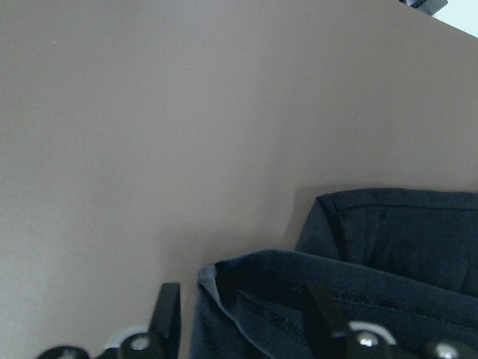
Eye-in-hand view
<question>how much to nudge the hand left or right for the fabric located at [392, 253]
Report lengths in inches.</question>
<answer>right 4.1</answer>
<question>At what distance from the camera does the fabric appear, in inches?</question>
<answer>9.9</answer>
